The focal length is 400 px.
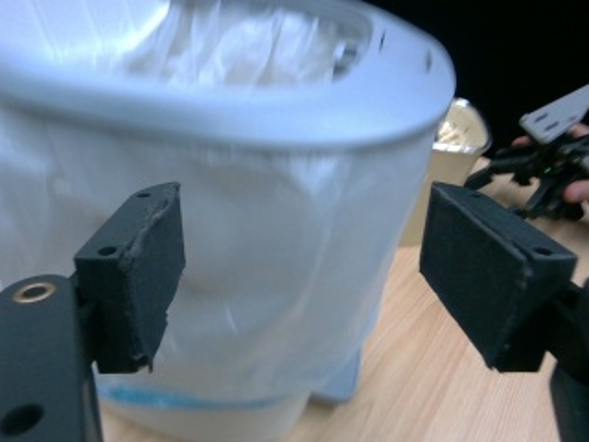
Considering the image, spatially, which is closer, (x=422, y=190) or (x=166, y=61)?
(x=166, y=61)

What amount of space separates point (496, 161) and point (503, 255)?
0.52 m

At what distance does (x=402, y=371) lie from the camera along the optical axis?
33.6 cm

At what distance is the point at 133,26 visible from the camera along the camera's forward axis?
22.5cm

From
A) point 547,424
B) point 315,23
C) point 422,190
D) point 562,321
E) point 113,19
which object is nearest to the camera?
point 562,321

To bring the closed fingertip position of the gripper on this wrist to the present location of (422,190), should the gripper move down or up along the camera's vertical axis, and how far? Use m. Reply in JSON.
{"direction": "up", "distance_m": 0.033}

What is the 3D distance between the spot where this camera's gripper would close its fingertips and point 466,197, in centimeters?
4.0

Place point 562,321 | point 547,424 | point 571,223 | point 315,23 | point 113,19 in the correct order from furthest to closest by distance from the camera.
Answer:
point 571,223, point 547,424, point 315,23, point 113,19, point 562,321

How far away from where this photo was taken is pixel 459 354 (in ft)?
1.17

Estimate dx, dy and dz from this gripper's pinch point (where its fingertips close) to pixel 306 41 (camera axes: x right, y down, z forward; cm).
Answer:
(0.2, -11.1, 13.2)

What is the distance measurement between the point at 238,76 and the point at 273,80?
0.88 inches

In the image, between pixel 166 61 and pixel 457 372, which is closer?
pixel 166 61

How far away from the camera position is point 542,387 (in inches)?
13.47

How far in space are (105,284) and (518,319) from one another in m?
0.08

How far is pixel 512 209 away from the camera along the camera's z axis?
54.0 centimetres

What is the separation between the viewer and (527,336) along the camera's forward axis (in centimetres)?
7.9

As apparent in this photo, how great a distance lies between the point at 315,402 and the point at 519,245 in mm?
266

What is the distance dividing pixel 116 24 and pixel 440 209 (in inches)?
8.06

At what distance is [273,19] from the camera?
247 mm

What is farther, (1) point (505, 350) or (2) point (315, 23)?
(2) point (315, 23)

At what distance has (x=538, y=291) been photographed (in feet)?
0.25

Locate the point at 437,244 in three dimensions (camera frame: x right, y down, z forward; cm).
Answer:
(3.6, 0.6, 10.3)

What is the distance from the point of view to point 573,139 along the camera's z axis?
453 millimetres

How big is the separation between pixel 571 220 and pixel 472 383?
324mm

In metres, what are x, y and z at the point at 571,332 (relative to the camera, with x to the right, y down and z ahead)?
(0.048, 0.019, 0.071)

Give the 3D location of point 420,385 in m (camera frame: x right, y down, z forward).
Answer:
(0.102, 0.134, 0.328)

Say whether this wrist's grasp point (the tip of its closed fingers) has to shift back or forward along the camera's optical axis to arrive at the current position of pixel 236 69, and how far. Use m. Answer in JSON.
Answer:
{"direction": "forward", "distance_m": 0.137}
